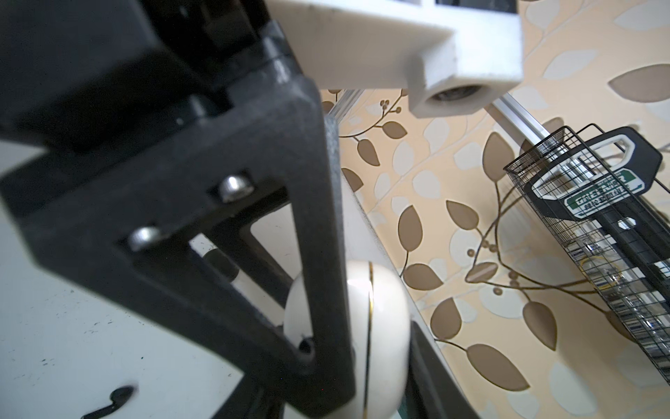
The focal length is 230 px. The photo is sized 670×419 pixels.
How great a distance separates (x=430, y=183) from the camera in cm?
61.1

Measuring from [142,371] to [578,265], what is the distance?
0.529m

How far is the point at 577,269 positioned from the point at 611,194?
0.201 metres

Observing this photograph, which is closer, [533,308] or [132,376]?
[132,376]

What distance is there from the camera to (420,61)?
8.0 cm

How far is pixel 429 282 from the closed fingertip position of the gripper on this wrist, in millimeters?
573

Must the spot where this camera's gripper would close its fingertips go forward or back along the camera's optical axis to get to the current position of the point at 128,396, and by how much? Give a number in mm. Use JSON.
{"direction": "forward", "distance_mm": 115}

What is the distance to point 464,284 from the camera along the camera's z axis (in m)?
0.554

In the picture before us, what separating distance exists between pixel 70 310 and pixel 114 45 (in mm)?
309

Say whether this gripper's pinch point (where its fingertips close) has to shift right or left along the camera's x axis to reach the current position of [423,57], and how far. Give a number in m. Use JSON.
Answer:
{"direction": "right", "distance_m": 0.027}

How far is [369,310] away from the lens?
78 millimetres

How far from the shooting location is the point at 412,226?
637mm

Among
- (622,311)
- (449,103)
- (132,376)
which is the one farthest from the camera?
(622,311)

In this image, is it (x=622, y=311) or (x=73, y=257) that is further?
(x=622, y=311)

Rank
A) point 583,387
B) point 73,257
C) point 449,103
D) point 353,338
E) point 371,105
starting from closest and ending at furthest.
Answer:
1. point 73,257
2. point 353,338
3. point 449,103
4. point 583,387
5. point 371,105

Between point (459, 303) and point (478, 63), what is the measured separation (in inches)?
23.68

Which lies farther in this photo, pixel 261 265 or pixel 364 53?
pixel 261 265

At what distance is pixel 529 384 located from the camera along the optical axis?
474mm

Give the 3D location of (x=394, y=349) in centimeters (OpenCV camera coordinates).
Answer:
(1.7, 4.5, 7.7)

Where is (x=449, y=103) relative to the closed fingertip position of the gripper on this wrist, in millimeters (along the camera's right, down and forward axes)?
(44, -88, 2)

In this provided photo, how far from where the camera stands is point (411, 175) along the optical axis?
25.29 inches

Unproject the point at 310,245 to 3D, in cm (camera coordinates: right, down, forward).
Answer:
(-0.8, 1.0, 5.9)

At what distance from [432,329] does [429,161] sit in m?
0.400

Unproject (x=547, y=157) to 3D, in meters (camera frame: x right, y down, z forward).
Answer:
(0.301, -0.062, 0.347)

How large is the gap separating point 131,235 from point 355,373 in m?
0.071

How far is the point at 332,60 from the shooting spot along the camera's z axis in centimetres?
8.3

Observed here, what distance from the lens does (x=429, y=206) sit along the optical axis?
0.611 meters
